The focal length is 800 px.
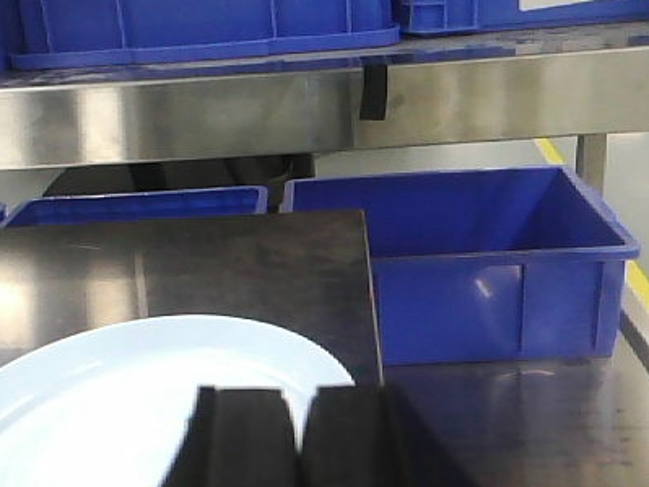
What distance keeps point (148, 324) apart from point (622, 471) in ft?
2.288

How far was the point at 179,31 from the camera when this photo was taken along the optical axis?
71.9 cm

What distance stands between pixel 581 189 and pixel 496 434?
0.339 meters

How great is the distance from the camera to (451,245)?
1270mm

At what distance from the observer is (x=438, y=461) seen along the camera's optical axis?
0.317 ft

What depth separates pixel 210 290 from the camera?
1.605ft

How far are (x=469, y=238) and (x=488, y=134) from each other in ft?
2.272

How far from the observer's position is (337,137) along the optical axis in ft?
1.871

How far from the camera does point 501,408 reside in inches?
40.13

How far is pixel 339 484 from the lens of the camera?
9.5 cm

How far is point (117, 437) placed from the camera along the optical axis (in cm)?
36.0

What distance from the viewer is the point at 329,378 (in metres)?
0.370

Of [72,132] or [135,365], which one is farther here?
[72,132]

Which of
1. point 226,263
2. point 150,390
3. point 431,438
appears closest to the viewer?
point 431,438

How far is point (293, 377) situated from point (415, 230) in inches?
34.89

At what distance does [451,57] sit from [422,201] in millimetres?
669

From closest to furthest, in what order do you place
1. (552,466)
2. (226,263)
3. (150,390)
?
(150,390) < (226,263) < (552,466)

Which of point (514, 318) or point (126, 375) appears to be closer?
point (126, 375)

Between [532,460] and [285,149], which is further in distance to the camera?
[532,460]

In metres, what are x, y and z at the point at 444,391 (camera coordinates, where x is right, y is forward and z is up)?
(0.156, 1.065, -0.192)

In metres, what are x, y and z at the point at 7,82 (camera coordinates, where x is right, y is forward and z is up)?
(-0.235, 0.592, 0.120)

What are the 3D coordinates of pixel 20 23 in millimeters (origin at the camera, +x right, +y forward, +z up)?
(-277, 726, 200)

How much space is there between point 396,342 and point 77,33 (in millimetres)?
585
